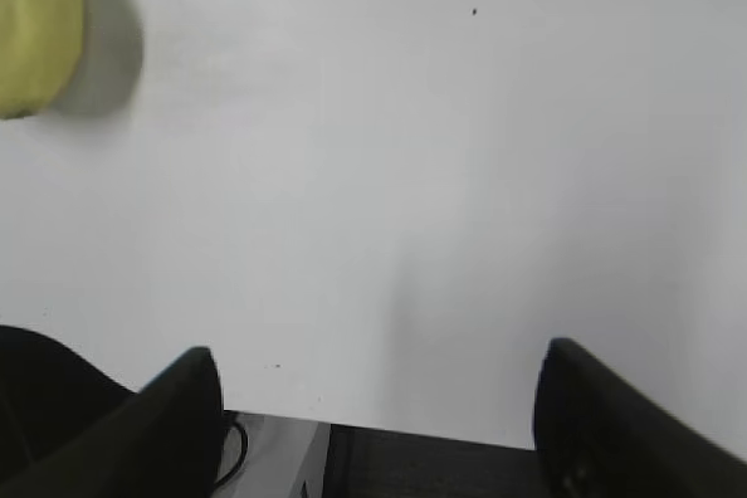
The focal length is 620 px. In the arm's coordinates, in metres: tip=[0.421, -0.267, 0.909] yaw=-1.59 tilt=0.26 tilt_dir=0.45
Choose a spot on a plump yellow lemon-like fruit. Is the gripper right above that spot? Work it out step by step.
Plump yellow lemon-like fruit: pixel (27, 44)
Going straight down, the gripper lands at: (415, 263)
Gap right in the image ≈ -0.132 m
Gap up in the image ≈ 0.082 m
Image right, in the arm's axes = (cos(yaw), sin(yaw)) = (cos(-1.59), sin(-1.59)) = (-0.019, -1.000)
Image up, in the arm's axes = (-sin(yaw), cos(yaw)) = (1.000, -0.019)
Move = gap right × image right + gap up × image up = -0.132 × (-0.019, -1.000) + 0.082 × (1.000, -0.019) = (0.085, 0.130) m
Target = tip + move = (0.421, -0.267) + (0.085, 0.130) = (0.506, -0.137) m
Length of the move = √(0.085² + 0.130²) = 0.155 m
Lined up (within 0.02 m)? 0.155 ≥ 0.02, so no
